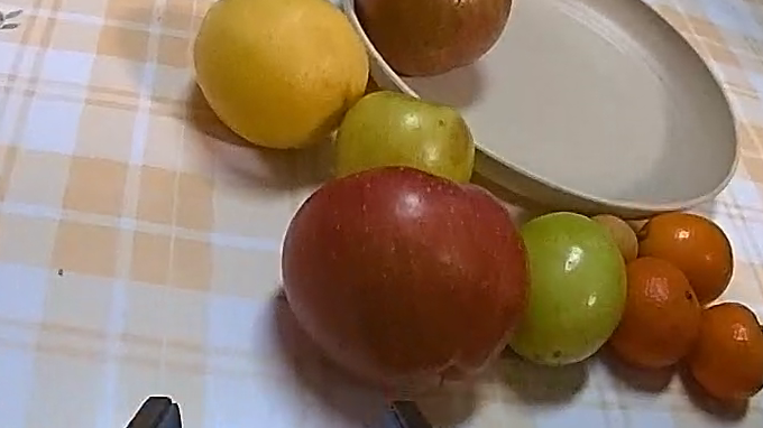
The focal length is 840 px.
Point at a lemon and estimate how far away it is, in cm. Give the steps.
Pixel: (277, 56)
Edge pixels: (211, 106), (347, 19)
Size in pixels = sqrt((347 - 211)^2 + (106 - 19)^2) = 161 px
True size ≈ 5.5 cm
Depth = focal length * true size / size in pixels = 840 * 5.5 / 161 = 28.7 cm
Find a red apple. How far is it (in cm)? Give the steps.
Pixel: (402, 268)
Edge pixels: (289, 305), (523, 247)
Size in pixels = sqrt((523 - 289)^2 + (305 - 247)^2) = 241 px
True size ≈ 6.7 cm
Depth = focal length * true size / size in pixels = 840 * 6.7 / 241 = 23.4 cm
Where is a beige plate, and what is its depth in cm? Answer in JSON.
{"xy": [588, 107], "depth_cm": 36.9}
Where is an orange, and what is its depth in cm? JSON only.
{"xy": [658, 329], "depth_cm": 25.9}
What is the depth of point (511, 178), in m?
0.295
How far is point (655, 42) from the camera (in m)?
0.403
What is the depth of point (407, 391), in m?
0.250
